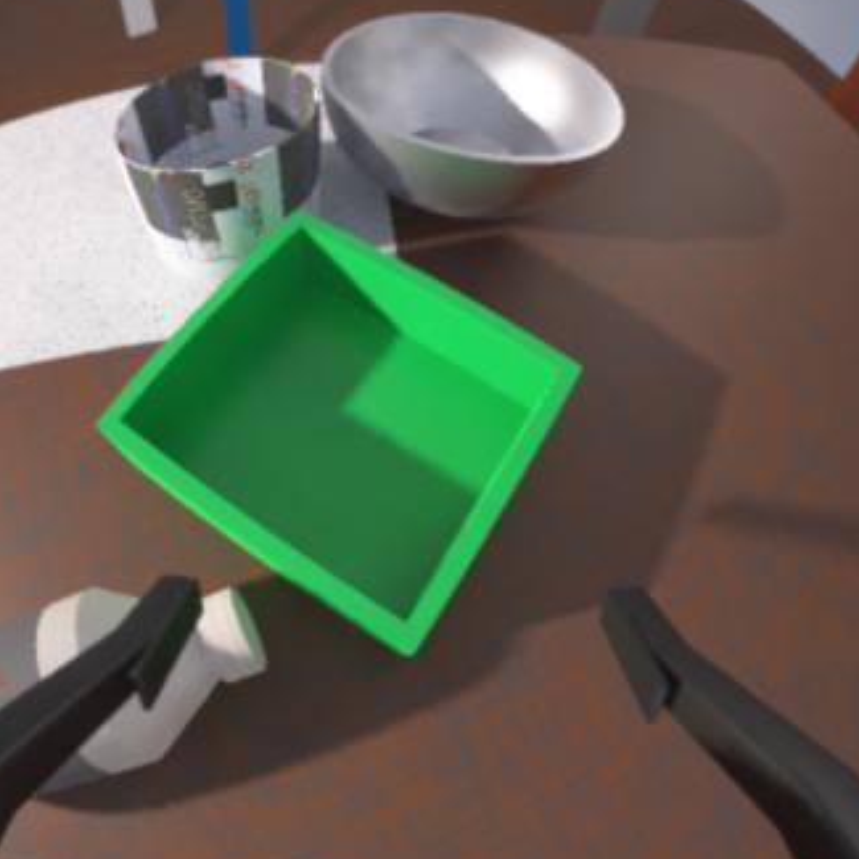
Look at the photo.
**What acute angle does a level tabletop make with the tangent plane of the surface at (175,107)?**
Around 89 deg.

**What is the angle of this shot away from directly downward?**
Around 25 deg.

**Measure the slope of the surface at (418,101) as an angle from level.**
Around 45 deg.

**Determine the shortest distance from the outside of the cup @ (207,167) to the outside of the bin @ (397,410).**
Around 1 cm.

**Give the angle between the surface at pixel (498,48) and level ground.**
Around 82 deg.

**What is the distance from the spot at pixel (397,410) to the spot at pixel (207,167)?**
Around 19 cm.

